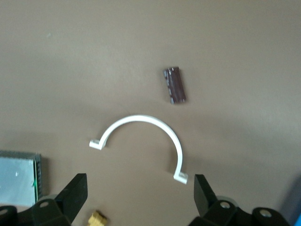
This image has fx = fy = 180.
Which lies at the greater depth: the spot at <51, 194> or the spot at <281, 122>? Tell me briefly.
I think the spot at <51, 194>.
Depth check: is the spot at <278, 28> in front of the grey metal box at <19, 177> from the camera's point of view? Answer yes or no.
Yes
Range to the spot at <235, 151> in m? Tell me briefly.
The depth is 0.343 metres.
Camera distance of the spot at <157, 60> in m? Tell me briefly.
Around 0.341 metres.
What is the distance between the camera and the spot at <262, 113> in m? Tell me briefly.
I'd say 0.331 metres.
the camera and the spot at <268, 83> less than 0.51 metres apart? Answer yes or no.
Yes
